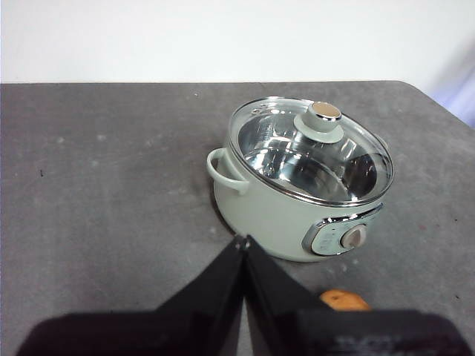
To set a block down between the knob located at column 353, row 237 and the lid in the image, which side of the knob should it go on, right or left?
Left.
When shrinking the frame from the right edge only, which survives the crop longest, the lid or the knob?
The lid.
